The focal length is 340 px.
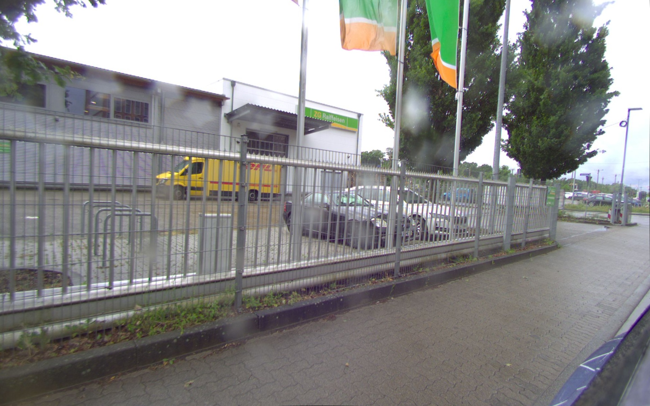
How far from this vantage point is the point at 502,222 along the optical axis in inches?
283

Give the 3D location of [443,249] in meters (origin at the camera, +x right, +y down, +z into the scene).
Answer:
(2.18, 0.87, 5.95)

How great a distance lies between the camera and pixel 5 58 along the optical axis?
248 cm

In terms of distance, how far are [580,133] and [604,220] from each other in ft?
15.6

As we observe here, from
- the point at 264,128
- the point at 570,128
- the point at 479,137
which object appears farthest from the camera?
the point at 264,128

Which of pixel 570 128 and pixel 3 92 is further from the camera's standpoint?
pixel 570 128

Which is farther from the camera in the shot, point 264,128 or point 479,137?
point 264,128

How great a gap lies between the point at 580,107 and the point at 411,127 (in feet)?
44.0

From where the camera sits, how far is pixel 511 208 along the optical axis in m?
7.47

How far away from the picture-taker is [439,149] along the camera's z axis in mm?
11353

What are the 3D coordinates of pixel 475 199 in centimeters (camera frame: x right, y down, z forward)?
(293, 0, 636)

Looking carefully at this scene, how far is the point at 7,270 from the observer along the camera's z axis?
3922 millimetres

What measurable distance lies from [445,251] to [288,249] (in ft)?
10.2

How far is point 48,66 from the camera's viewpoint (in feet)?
8.35

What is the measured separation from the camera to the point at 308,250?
7142 millimetres

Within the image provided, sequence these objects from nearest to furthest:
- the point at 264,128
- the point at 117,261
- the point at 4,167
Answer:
the point at 4,167 → the point at 117,261 → the point at 264,128

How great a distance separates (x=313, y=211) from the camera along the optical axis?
4.07 meters

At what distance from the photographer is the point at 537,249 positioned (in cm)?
783

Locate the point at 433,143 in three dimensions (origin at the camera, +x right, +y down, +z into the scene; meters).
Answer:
(4.17, -1.97, 12.48)

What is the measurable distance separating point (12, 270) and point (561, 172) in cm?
2418

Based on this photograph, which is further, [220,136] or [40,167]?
[220,136]

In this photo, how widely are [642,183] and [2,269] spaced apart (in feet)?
276

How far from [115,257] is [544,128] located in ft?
71.7
